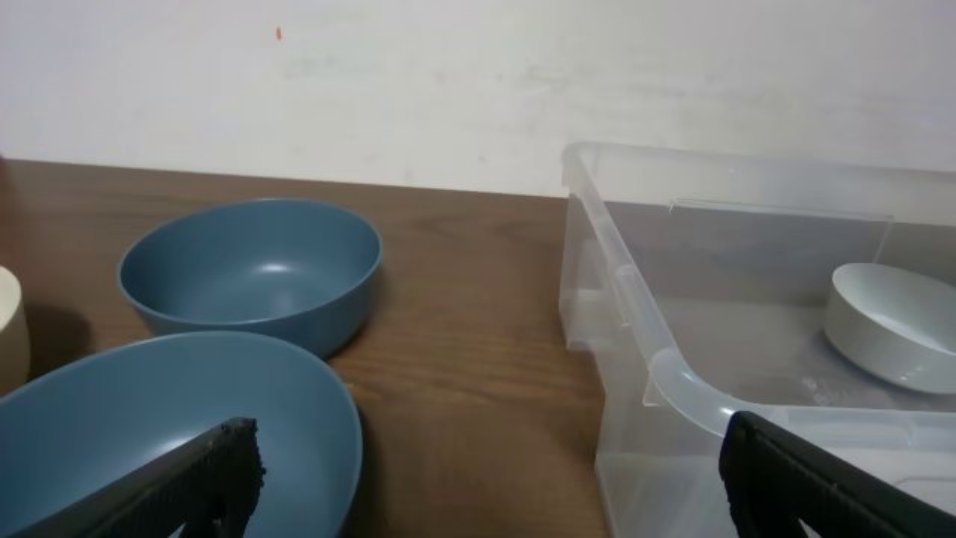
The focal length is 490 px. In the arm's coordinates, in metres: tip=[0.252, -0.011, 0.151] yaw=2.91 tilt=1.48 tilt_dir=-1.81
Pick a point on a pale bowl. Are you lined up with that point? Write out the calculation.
Pale bowl: at (889, 323)
Going straight down, the gripper lands: below the image
Gap right in the image: about 0.315 m
Gap up in the image: about 0.222 m
Image right, in the arm's axes = (cos(yaw), sin(yaw)) = (cos(2.91), sin(2.91)) = (-0.973, 0.230)
Image up, in the arm's axes = (-sin(yaw), cos(yaw)) = (-0.230, -0.973)
Move = gap right * image right + gap up * image up = 0.315 * (-0.973, 0.230) + 0.222 * (-0.230, -0.973) = (-0.358, -0.144) m
Goal = tip + move = (0.252, -0.011) + (-0.358, -0.144) = (-0.106, -0.155) m
Distance to move = sqrt((-0.358)^2 + (-0.144)^2) = 0.386 m
Lined up (within 0.02 m)? 0.386 >= 0.02, so no
